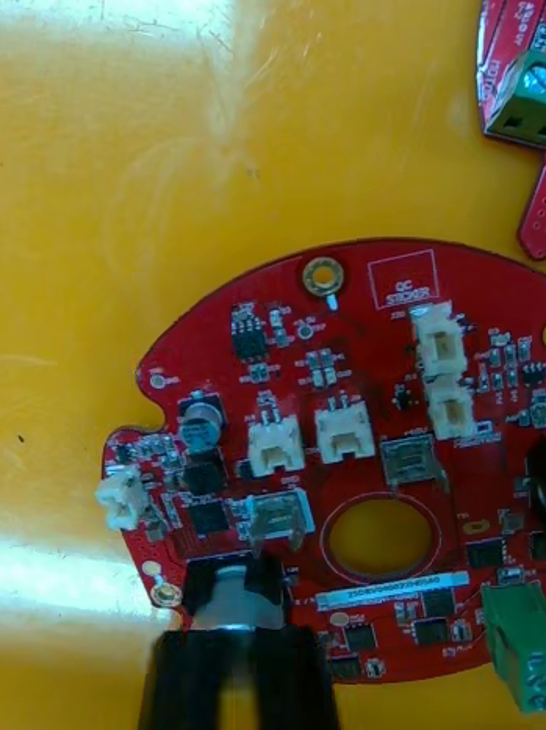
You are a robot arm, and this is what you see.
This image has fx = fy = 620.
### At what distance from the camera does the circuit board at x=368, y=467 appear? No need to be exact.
Estimated at 10 cm.

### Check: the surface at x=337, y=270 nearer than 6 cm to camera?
No.

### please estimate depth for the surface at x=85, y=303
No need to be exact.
Looks like 11 cm.

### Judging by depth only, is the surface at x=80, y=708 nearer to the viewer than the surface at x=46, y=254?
No.

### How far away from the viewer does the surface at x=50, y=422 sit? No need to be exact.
That's 11 cm.

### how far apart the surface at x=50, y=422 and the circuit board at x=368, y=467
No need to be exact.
I get 6 cm.

